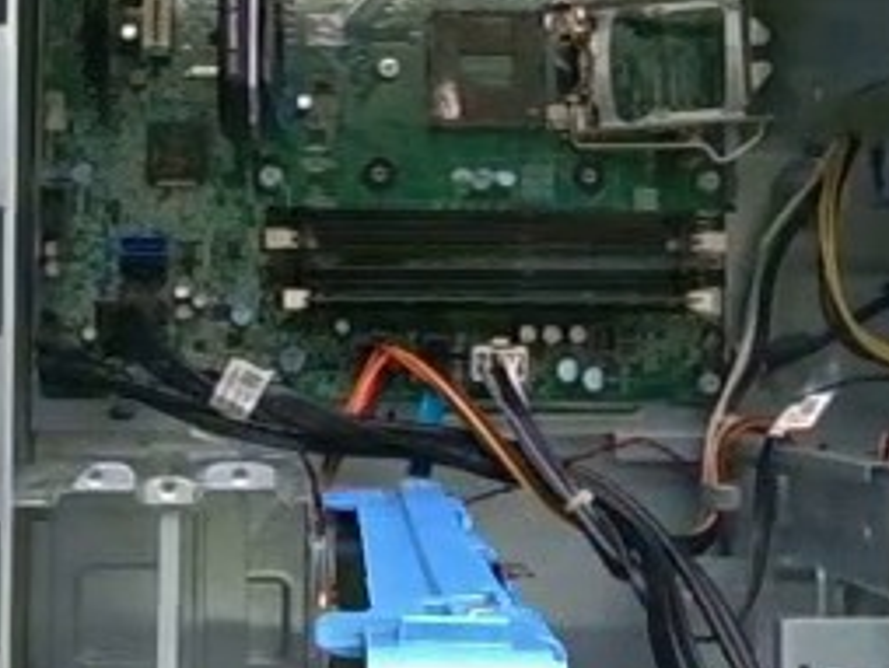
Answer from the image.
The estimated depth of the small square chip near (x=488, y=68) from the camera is 49.5 cm.
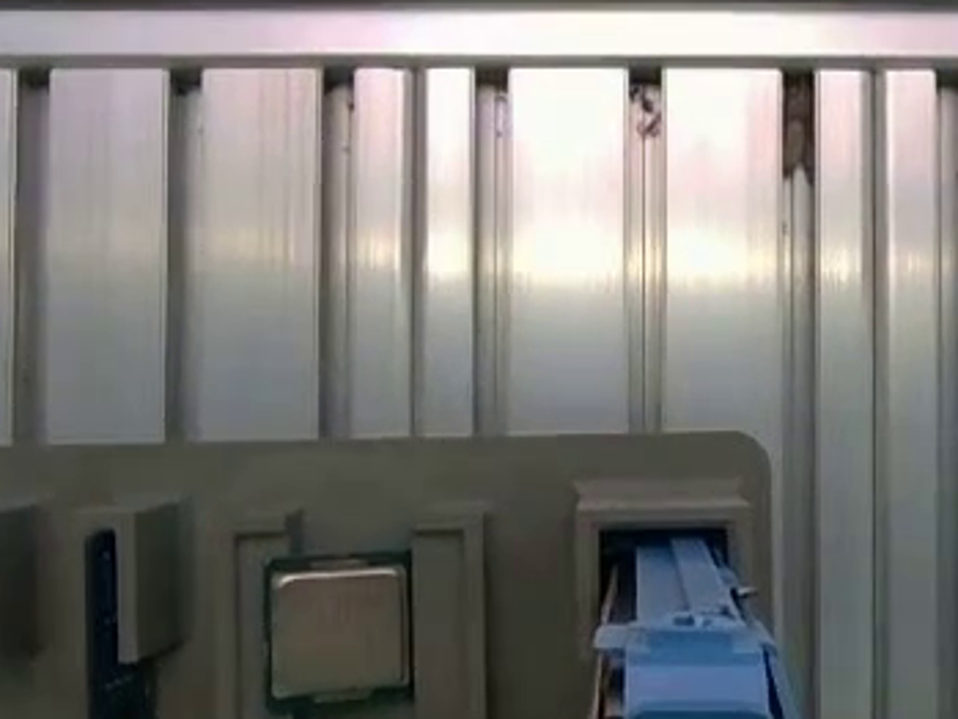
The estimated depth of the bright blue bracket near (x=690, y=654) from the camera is 13.8 cm.
